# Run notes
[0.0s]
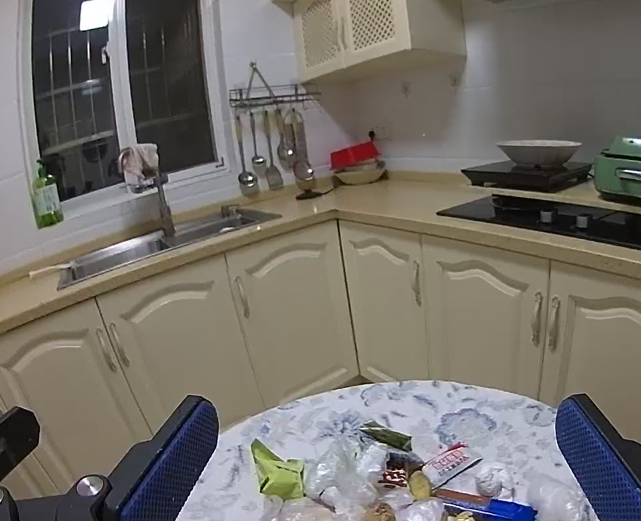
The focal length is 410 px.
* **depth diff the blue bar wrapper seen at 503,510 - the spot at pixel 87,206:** -129 cm.
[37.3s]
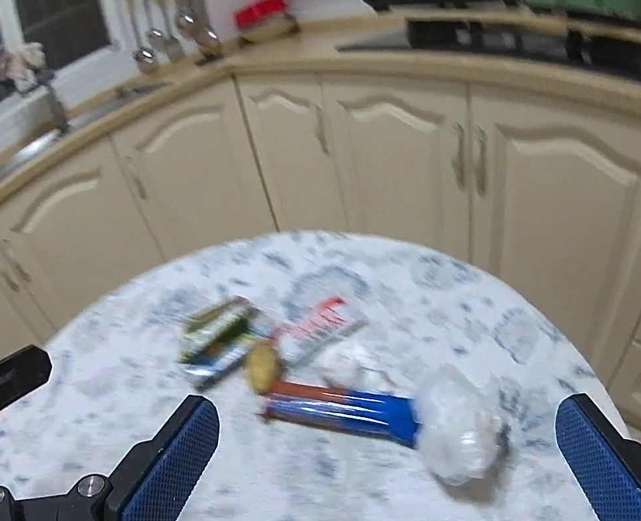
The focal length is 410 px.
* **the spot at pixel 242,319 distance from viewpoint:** 33 cm.
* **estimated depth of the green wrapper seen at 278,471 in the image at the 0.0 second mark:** 41 cm.
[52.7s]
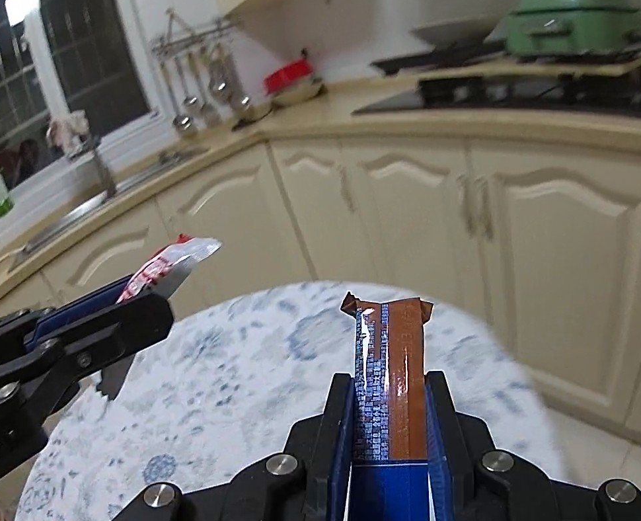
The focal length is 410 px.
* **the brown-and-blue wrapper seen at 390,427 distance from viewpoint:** 11 cm.
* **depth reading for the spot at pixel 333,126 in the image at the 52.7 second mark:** 106 cm.
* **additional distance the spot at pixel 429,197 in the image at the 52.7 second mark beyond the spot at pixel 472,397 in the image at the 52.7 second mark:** 62 cm.
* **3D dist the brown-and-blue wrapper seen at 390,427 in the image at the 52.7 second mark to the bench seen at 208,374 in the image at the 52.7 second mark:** 38 cm.
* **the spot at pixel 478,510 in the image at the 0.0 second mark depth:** 32 cm.
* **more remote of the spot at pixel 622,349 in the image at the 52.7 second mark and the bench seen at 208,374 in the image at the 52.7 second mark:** The spot at pixel 622,349 in the image at the 52.7 second mark.
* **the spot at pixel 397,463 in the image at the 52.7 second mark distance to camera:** 10 cm.
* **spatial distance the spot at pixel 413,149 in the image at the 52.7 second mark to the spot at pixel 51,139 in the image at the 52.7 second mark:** 133 cm.
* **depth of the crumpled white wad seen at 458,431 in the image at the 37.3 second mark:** 19 cm.
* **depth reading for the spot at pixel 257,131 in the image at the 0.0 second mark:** 189 cm.
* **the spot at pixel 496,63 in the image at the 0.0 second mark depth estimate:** 134 cm.
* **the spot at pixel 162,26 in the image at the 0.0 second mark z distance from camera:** 160 cm.
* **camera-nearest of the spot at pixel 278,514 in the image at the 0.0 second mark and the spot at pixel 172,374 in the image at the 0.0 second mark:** The spot at pixel 278,514 in the image at the 0.0 second mark.
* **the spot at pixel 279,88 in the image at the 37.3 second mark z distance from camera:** 108 cm.
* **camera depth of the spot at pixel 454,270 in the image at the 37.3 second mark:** 35 cm.
